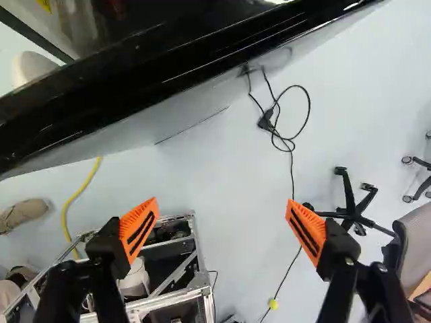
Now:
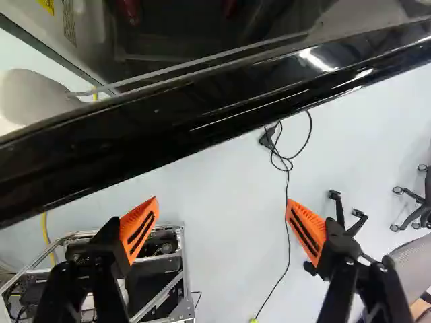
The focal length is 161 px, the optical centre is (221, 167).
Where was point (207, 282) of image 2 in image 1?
[223, 266]
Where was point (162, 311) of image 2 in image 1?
[180, 284]
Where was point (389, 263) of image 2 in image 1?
[399, 227]
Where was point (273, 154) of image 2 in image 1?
[274, 136]
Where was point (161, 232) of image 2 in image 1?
[173, 221]
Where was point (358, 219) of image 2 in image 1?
[368, 192]
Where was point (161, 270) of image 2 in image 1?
[177, 252]
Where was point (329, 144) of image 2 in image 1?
[330, 119]
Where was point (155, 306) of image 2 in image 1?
[173, 280]
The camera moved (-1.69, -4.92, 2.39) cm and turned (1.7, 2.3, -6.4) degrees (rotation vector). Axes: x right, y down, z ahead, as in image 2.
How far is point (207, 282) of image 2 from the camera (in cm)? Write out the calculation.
Same point in image 1: (223, 266)
Lens distortion: small
Without the rotation = (223, 266) rotated by (-1.7, -2.3, 6.4) degrees = (205, 272)
Shift in y = 272 - 282 = -10 px
Pixels from centre = 272 - 167 = 105 px
Depth = (focal length × move down - pixels from centre × move ahead) / shift = (161 × (-4.92) - 105 × 2.39) / (-10) = (-792.12 - 250.95) / (-10) = -1043.07 / (-10) = 104.3 cm
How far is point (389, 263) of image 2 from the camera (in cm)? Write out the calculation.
Same point in image 1: (399, 227)
Lens distortion: too large to triangulate
Depth ≈ 64.3 cm
